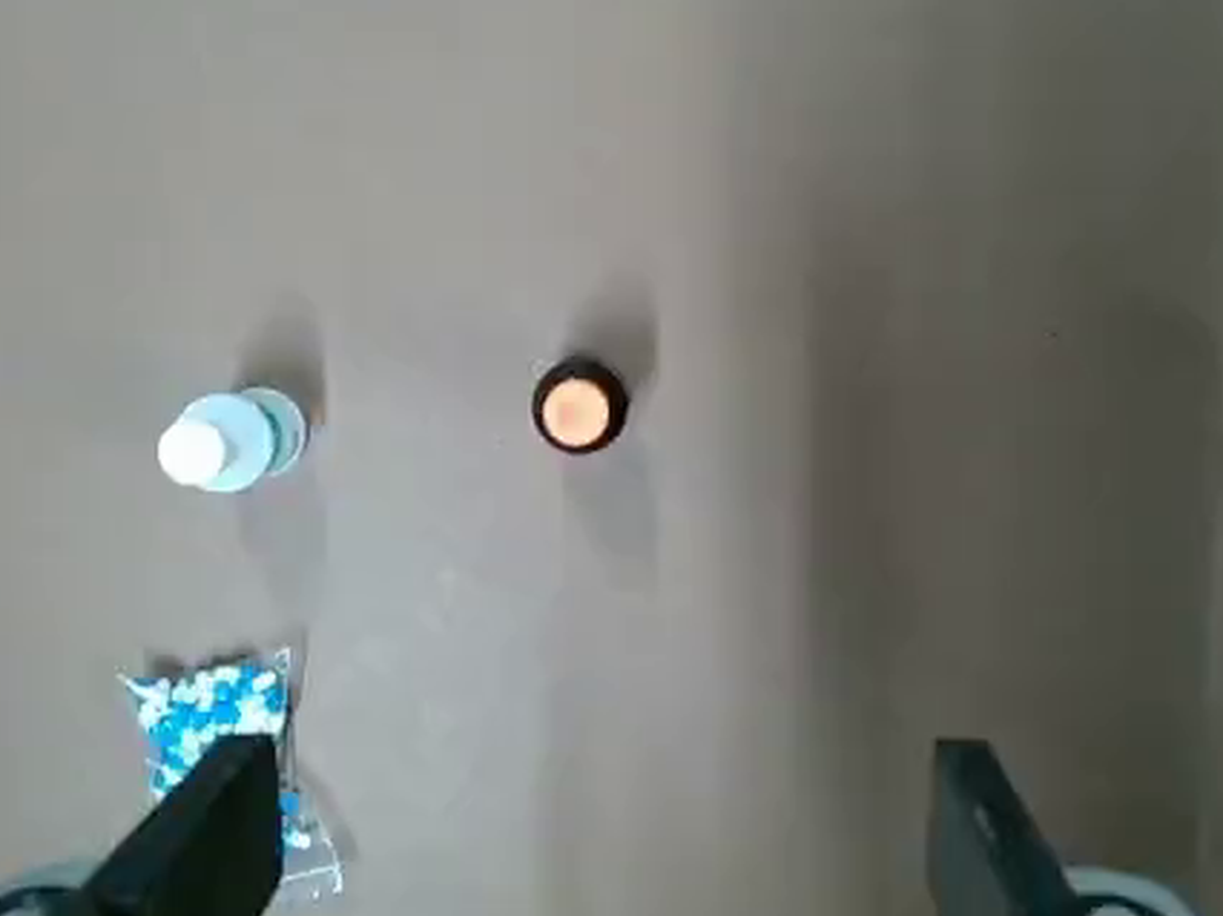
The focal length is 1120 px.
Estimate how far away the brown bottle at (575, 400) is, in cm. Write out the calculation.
True size ≈ 4.4 cm
Edges: (546, 371), (613, 438)
Size in the image = √((613 − 546)² + (438 − 371)²) = 95 px
Depth = focal length × true size ÷ size in the image = 1120 × 4.4 ÷ 95 = 51.9 cm
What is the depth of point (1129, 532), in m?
0.60
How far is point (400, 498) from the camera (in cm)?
59.2
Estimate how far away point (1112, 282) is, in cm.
59.8
